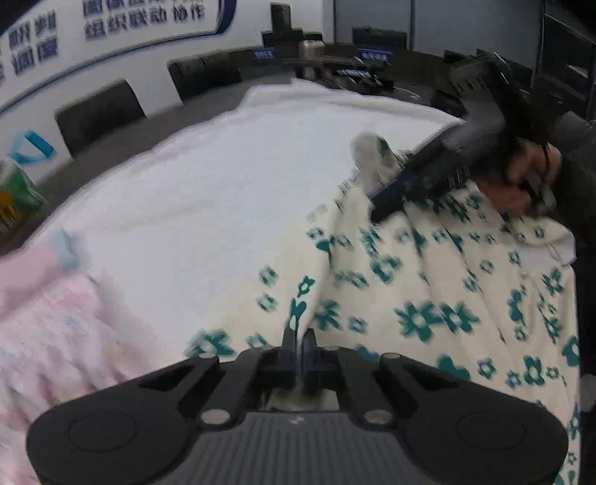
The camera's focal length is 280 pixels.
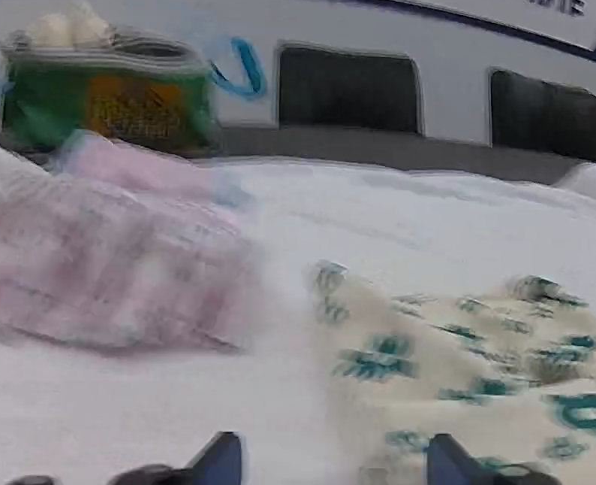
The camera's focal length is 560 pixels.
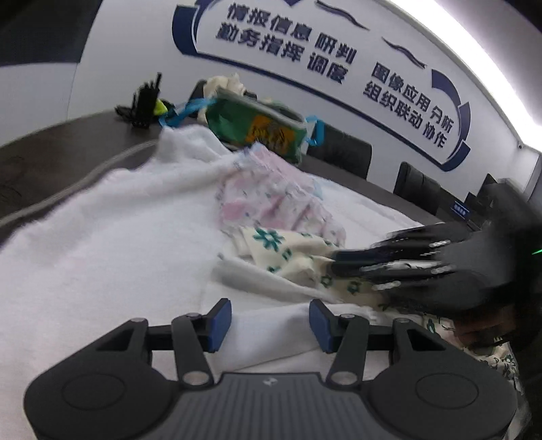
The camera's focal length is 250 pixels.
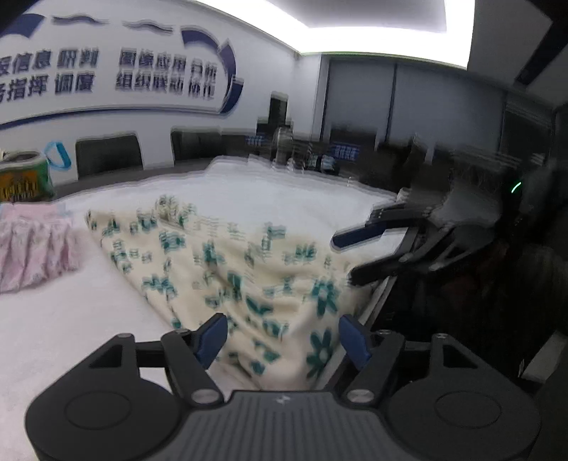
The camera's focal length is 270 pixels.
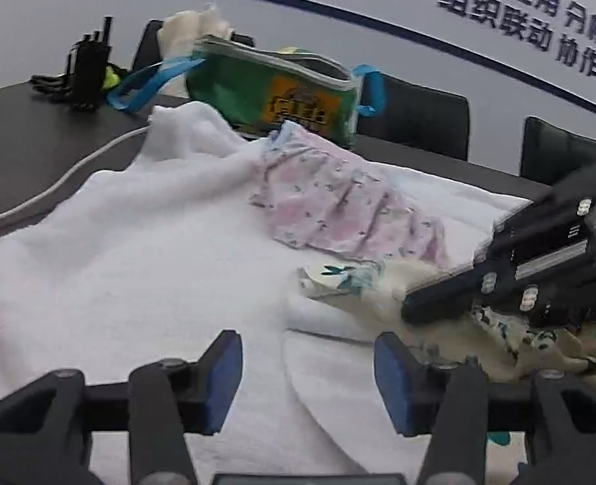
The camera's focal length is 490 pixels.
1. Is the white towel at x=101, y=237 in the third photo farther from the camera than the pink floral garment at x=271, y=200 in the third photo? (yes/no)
No.
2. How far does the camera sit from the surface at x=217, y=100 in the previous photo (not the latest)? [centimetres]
Depth: 281.9 cm.
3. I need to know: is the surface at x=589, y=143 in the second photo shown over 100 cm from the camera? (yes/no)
Yes.
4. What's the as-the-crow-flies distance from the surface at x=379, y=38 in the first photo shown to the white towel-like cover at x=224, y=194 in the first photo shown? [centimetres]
approx 244.8 cm
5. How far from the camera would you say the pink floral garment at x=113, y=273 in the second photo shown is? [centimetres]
Roughly 29.5 cm.
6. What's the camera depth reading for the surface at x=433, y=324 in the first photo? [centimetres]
16.9 cm from the camera.
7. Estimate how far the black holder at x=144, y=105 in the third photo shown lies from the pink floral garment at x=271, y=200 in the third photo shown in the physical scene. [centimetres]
About 53.8 cm, straight-line.
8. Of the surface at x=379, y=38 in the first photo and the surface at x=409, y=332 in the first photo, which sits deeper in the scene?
The surface at x=379, y=38 in the first photo sits farther back.
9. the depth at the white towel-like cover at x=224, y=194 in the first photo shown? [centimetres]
Approximately 31.2 cm.
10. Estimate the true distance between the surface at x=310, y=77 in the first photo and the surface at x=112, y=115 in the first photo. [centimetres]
roughly 110.1 cm
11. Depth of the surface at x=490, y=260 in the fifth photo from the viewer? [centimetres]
Maybe 23.9 cm.
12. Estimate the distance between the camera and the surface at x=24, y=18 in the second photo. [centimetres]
Approximately 220.7 cm.
